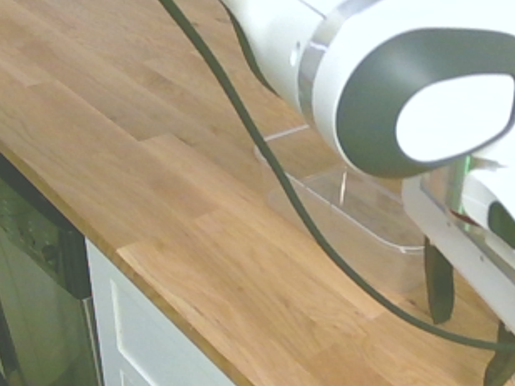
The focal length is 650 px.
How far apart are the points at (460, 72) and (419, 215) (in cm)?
23.7
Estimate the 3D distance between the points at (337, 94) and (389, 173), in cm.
5.1
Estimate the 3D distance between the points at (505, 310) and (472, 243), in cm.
5.4
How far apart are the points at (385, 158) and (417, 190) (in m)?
0.206
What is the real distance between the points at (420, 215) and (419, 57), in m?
0.241
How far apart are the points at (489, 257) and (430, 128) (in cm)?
15.8
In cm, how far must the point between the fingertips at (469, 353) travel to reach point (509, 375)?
5.8
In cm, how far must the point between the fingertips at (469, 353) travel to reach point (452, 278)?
6.8
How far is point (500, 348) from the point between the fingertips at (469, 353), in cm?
7.8
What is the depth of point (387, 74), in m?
0.317
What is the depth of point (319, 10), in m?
0.367
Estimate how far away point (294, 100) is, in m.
0.389
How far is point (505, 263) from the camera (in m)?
0.445
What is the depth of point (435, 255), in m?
0.555
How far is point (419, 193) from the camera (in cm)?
53.7
